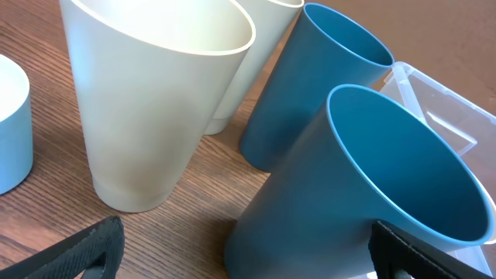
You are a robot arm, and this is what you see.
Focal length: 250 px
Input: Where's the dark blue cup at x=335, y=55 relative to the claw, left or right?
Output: right
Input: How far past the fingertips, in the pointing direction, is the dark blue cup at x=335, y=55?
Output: roughly 12.8 centimeters
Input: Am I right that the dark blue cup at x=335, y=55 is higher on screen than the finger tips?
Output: yes
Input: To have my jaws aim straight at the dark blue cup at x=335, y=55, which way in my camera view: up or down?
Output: up
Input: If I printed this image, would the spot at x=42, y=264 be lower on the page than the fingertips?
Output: yes
